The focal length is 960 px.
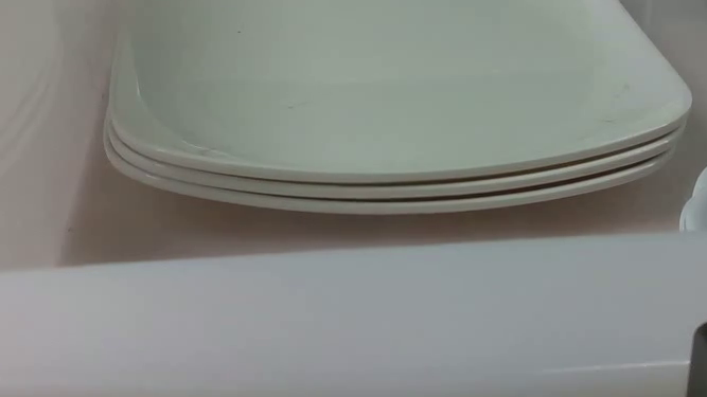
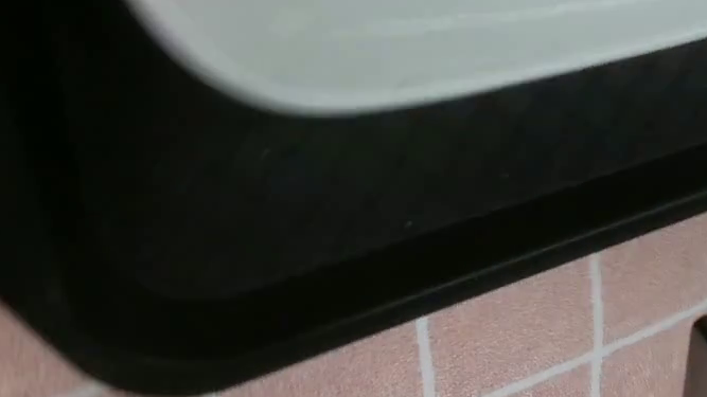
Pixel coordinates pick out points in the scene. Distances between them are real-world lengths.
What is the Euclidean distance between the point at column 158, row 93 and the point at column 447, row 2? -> about 51 mm
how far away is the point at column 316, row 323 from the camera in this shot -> about 178 mm
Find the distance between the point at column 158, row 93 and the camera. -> about 152 mm
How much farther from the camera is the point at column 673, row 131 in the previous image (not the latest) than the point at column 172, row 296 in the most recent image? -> 191 mm
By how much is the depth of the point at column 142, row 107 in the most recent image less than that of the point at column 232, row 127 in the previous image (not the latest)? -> 247 mm
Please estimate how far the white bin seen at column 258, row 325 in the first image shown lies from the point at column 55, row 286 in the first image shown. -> about 32 mm
